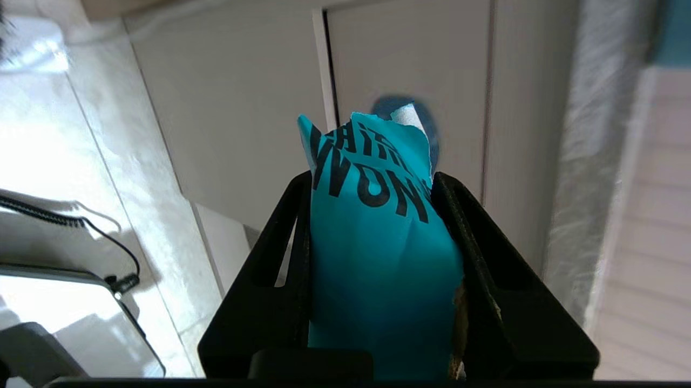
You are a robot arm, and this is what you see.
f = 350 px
What is the depth value of the point at (334,75)?
Options: 16.4 in | 10.9 in | 24.8 in
16.4 in

If I'm looking through this camera, how far away is the point at (468,118)?
Options: 1.6 in | 12.4 in | 3.2 in | 6.3 in
12.4 in

Would you say the point at (535,81) is behind the point at (112,238), depth-wise, from the camera's view?
Options: Yes | No
No

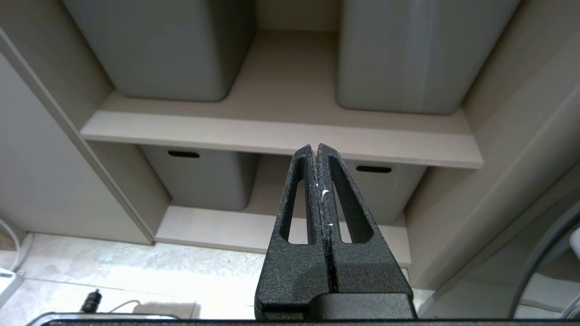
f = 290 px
What is the depth value of the point at (51,60)?
Options: 29.4 in | 18.2 in
18.2 in

If I'm looking through this camera, how far away is the point at (212,164)?
Options: 28.0 in | 51.6 in | 95.1 in | 175.1 in
28.0 in

Would you say the point at (133,258) is behind the point at (135,65), depth-wise, from the camera's view?
Options: No | Yes
Yes

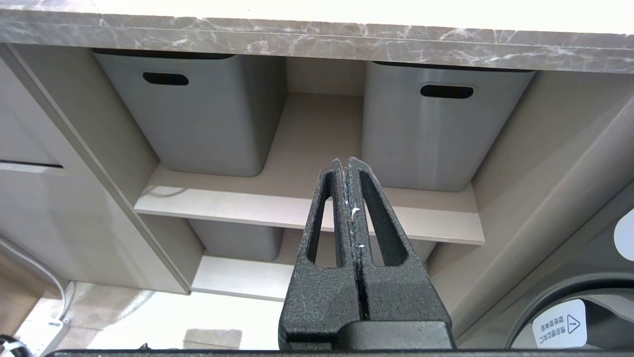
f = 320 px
What is the depth value of the point at (588,169)?
Options: 22.3 in | 15.1 in | 33.2 in
15.1 in

If I'm looking through this camera, how far away is the point at (74,297)?
Options: 162.9 in | 332.7 in | 79.8 in | 39.1 in
39.1 in

Would you say the point at (228,251) is behind the point at (78,52), depth-wise, from the camera's view?
Options: No | Yes
Yes

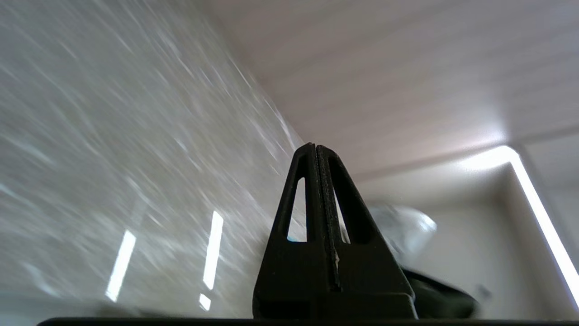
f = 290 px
What is the depth value of the point at (239,46)?
Options: 14.2 in | 24.3 in
24.3 in

If I'm looking through this camera, how far away is the point at (130,50)?
Options: 21.3 in | 10.0 in | 14.6 in
14.6 in

Would you say the point at (500,244) is behind the point at (46,297), depth-wise, from the camera's view?
Options: Yes | No
Yes

